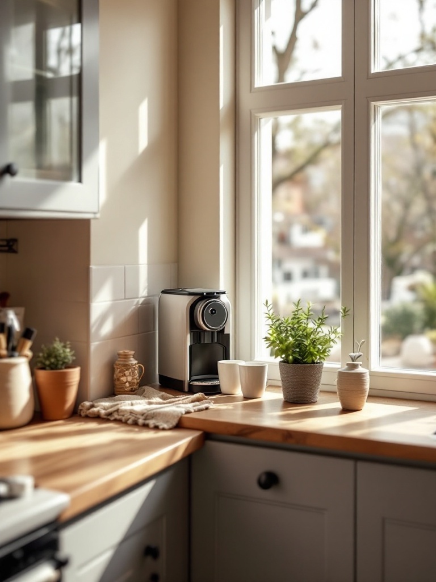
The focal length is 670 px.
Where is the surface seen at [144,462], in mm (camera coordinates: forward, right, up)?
(1597, -176, -410)

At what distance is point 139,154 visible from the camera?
7.60ft

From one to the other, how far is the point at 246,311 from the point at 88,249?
0.74 meters

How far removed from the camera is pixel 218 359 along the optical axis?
7.79 feet

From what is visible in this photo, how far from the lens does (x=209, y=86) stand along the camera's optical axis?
2482 millimetres

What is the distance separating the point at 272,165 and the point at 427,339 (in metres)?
2.00

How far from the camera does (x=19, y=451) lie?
5.46 ft

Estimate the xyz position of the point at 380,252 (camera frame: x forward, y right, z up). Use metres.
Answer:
(2.37, 0.58, 0.14)

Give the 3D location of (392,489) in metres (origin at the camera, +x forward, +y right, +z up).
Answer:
(1.69, 0.44, -0.50)

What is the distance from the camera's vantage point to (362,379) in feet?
6.64

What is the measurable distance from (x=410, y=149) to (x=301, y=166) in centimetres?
110

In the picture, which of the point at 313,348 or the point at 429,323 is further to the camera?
the point at 429,323

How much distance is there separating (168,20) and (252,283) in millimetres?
1030

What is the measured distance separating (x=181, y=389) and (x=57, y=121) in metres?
0.99

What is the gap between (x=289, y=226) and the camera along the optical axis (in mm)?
6926

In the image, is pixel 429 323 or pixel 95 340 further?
pixel 429 323

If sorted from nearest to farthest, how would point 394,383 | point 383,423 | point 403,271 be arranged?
point 383,423 → point 394,383 → point 403,271

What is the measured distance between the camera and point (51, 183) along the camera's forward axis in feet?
5.65

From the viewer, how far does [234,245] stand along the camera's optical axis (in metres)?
2.59

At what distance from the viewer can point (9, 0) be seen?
159 centimetres

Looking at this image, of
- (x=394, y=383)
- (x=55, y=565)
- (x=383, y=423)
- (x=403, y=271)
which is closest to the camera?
(x=55, y=565)

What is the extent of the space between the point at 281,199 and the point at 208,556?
153 inches

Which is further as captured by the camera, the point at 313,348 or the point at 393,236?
the point at 393,236
